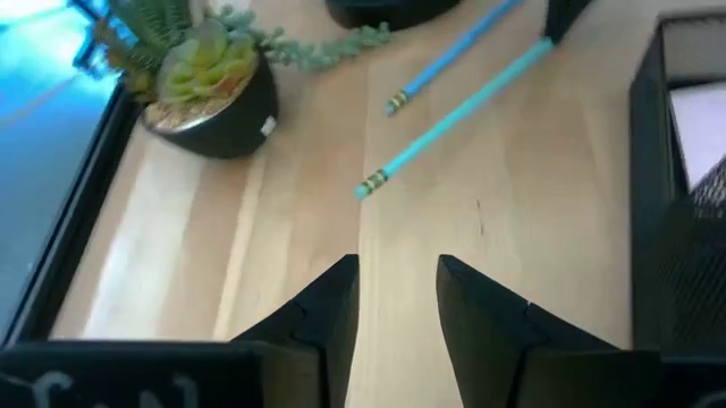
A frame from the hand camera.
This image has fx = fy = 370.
1. If this image were displayed normally, would the potted succulent show up on the right or left half?
left
2. To slip past the potted succulent without contact, should the gripper travel along the right or left part of the frame?
right
